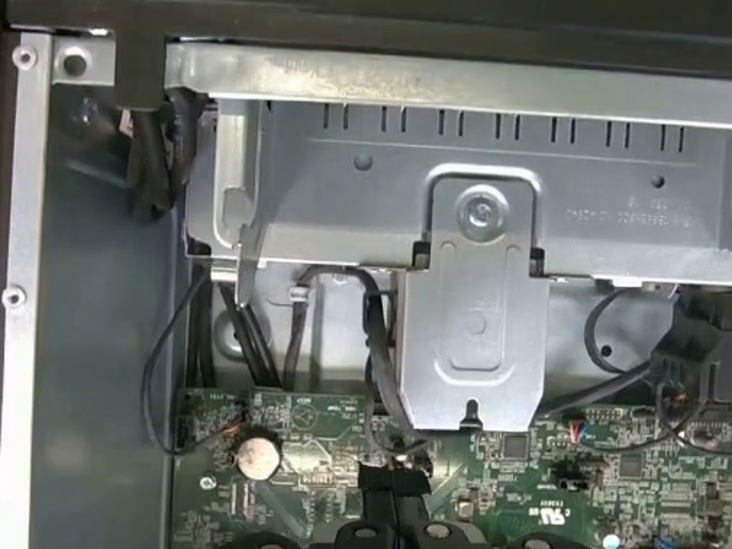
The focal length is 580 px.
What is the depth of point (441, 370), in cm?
19.4
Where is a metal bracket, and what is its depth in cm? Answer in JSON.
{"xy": [473, 310], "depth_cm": 19.4}
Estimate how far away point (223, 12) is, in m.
0.120
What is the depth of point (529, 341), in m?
0.195
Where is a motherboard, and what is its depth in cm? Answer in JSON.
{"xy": [667, 499], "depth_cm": 28.5}
